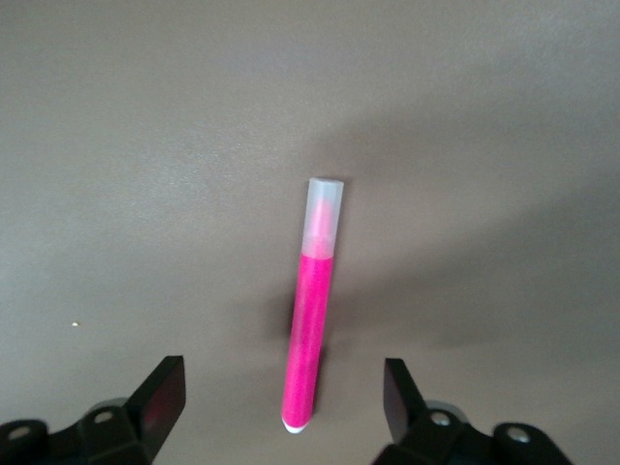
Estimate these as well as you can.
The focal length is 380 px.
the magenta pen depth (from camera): 18 cm
